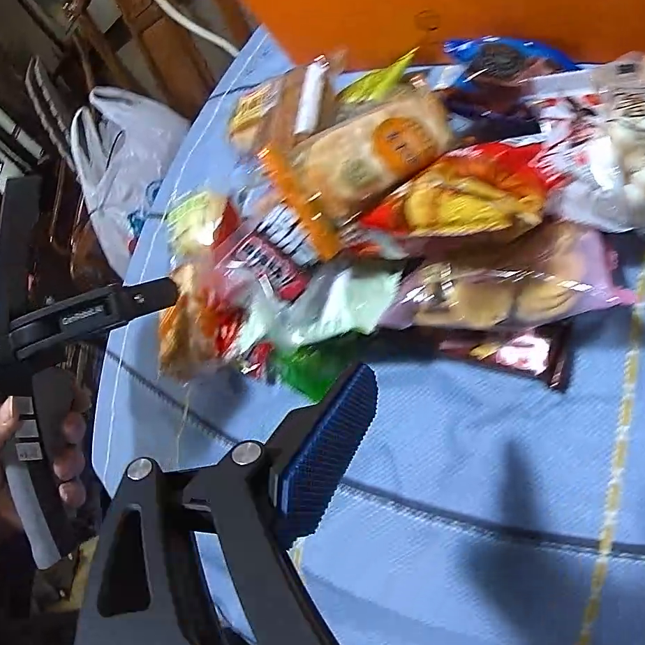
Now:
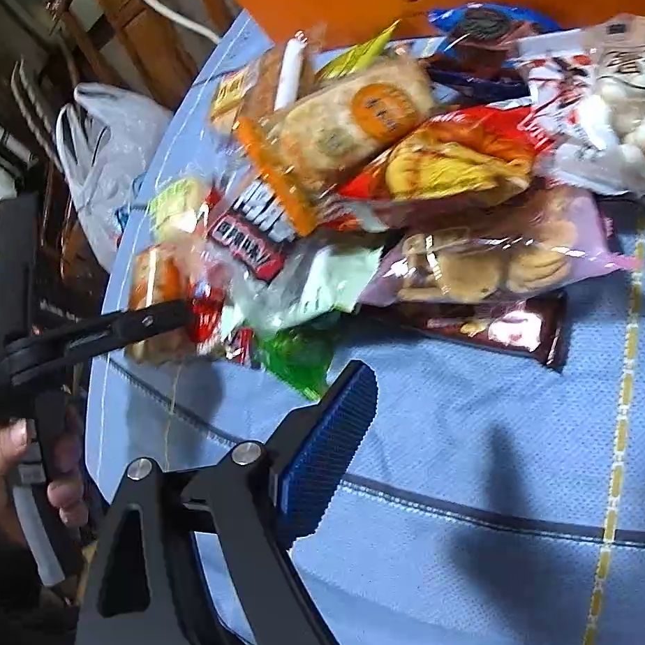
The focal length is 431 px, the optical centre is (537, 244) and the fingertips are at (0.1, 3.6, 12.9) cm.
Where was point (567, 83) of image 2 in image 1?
[578, 123]
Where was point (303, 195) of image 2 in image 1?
[326, 222]
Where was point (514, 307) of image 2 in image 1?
[522, 333]
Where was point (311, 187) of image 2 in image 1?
[334, 215]
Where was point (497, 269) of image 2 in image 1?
[508, 298]
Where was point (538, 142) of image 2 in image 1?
[548, 179]
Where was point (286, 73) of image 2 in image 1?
[307, 97]
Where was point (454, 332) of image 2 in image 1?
[466, 354]
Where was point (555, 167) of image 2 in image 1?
[564, 203]
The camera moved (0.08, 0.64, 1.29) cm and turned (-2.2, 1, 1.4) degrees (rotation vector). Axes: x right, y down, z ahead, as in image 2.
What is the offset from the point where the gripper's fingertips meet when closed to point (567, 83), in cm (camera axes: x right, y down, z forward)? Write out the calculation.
In image 1: (578, 123)
Lens distortion: too large to triangulate
Estimated depth ≈ 17.9 cm
Right of the camera ≈ 1.3 cm
Down from the camera ≈ -7.1 cm
Offset = (right, down, depth) − fingertips = (1.3, -7.1, 17.9) − (0.1, 3.6, 12.9) = (1.2, -10.7, 5.0) cm
Is that point where the fingertips would close? no
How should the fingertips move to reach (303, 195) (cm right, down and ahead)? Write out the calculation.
In image 1: (326, 222)
Lens distortion: too large to triangulate
Estimated depth ≈ 15.9 cm
Right of the camera ≈ -9.7 cm
Down from the camera ≈ -2.0 cm
Offset = (right, down, depth) − fingertips = (-9.7, -2.0, 15.9) − (0.1, 3.6, 12.9) = (-9.8, -5.6, 3.0) cm
Is that point where the fingertips would close? no
